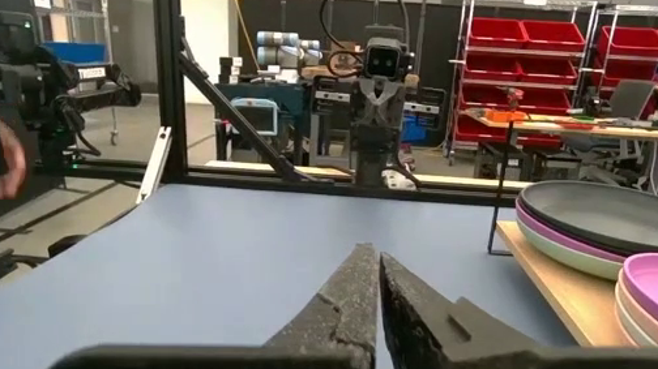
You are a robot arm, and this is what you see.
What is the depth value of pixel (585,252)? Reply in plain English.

In camera coordinates, pixel (585,252) has a depth of 0.39 m.

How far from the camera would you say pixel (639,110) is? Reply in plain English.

The camera sees pixel (639,110) at a depth of 3.35 m.

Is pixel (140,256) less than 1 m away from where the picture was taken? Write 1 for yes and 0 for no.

1

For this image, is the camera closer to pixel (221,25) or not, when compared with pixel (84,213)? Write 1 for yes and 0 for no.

0

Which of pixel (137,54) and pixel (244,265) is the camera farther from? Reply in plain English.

Checking pixel (137,54) against pixel (244,265), the farther from the camera turns out to be pixel (137,54).

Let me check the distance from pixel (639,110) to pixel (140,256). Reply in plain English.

From pixel (639,110) to pixel (140,256) it is 3.98 m.

